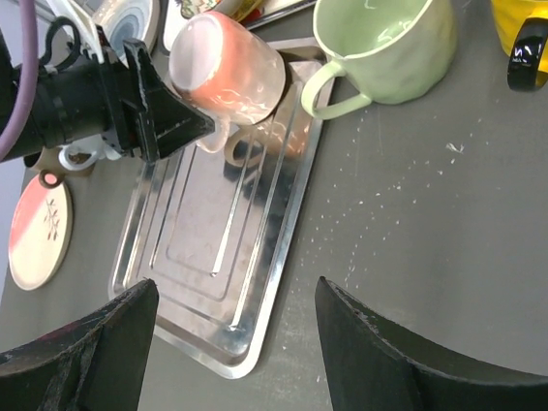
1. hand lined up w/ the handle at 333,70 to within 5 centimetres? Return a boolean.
False
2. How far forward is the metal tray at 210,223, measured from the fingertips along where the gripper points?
I'd say 20.9 centimetres.
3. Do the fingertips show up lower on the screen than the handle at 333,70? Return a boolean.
True.
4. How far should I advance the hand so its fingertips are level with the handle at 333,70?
I'd say 19.2 centimetres.
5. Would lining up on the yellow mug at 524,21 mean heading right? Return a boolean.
True
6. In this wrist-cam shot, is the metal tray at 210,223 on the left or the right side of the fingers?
I'd say left.
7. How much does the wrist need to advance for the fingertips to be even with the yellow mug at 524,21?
14.8 centimetres ahead.
